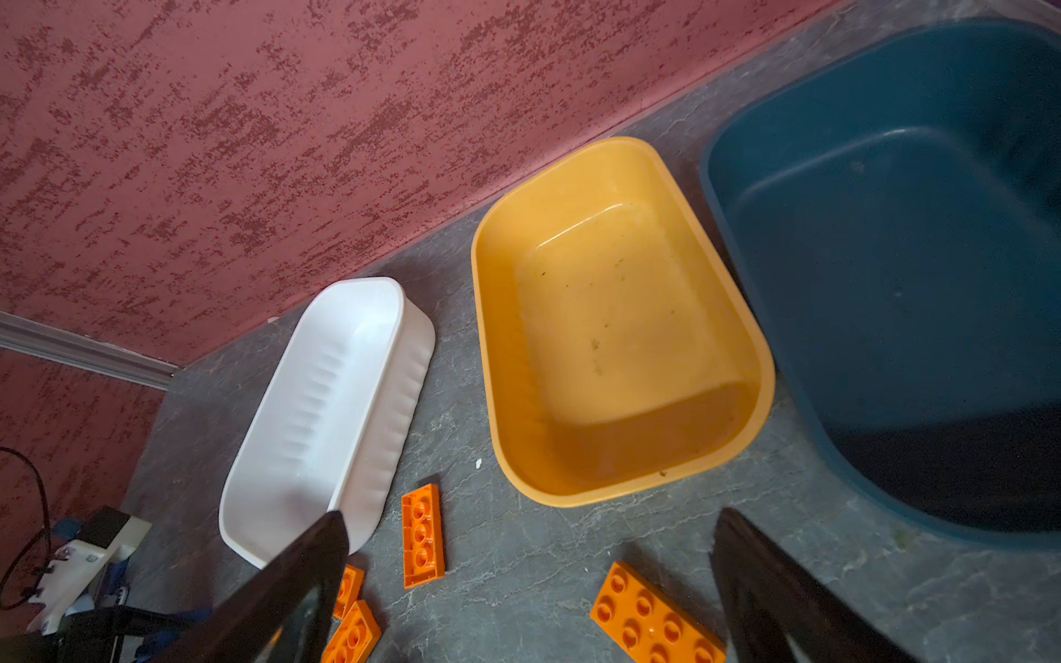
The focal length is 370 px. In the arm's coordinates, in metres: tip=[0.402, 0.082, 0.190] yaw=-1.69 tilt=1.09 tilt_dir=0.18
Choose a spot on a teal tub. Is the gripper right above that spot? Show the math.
Teal tub: at (861, 288)
Going straight down, the gripper lands at: (666, 550)
Offset right in the picture ≈ 0.144 m
Offset up in the picture ≈ 0.127 m
Picture right, in the arm's axes = (cos(yaw), sin(yaw)) = (cos(-1.69), sin(-1.69)) = (-0.119, -0.993)
Picture up, in the arm's axes = (-sin(yaw), cos(yaw)) = (0.993, -0.119)
Move = offset right × picture right + offset up × picture up = 0.144 × (-0.119, -0.993) + 0.127 × (0.993, -0.119) = (0.109, -0.158) m
New position = tip + move = (0.402, 0.082) + (0.109, -0.158) = (0.511, -0.076) m
Distance to move = √(0.109² + (-0.158)²) = 0.192 m
Lined up (within 0.02 m)? 0.192 ≥ 0.02, so no
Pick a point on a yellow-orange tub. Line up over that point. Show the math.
Yellow-orange tub: at (631, 453)
Going straight down, the gripper lands at: (666, 550)
Offset right in the picture ≈ -0.010 m
Offset up in the picture ≈ 0.053 m
Picture right, in the arm's axes = (cos(yaw), sin(yaw)) = (cos(-1.69), sin(-1.69)) = (-0.119, -0.993)
Picture up, in the arm's axes = (-sin(yaw), cos(yaw)) = (0.993, -0.119)
Move = offset right × picture right + offset up × picture up = -0.010 × (-0.119, -0.993) + 0.053 × (0.993, -0.119) = (0.054, 0.004) m
New position = tip + move = (0.402, 0.082) + (0.054, 0.004) = (0.456, 0.086) m
Distance to move = √(0.054² + 0.004²) = 0.054 m
Lined up already (within 0.02 m)? 0.054 ≥ 0.02, so no
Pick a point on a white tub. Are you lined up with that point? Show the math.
White tub: at (344, 368)
Going straight down, the gripper lands at: (666, 550)
Offset right in the picture ≈ -0.331 m
Offset up in the picture ≈ 0.182 m
Picture right, in the arm's axes = (cos(yaw), sin(yaw)) = (cos(-1.69), sin(-1.69)) = (-0.119, -0.993)
Picture up, in the arm's axes = (-sin(yaw), cos(yaw)) = (0.993, -0.119)
Move = offset right × picture right + offset up × picture up = -0.331 × (-0.119, -0.993) + 0.182 × (0.993, -0.119) = (0.220, 0.307) m
New position = tip + move = (0.402, 0.082) + (0.220, 0.307) = (0.622, 0.389) m
Distance to move = √(0.220² + 0.307²) = 0.378 m
Lined up (within 0.02 m)? 0.378 ≥ 0.02, so no
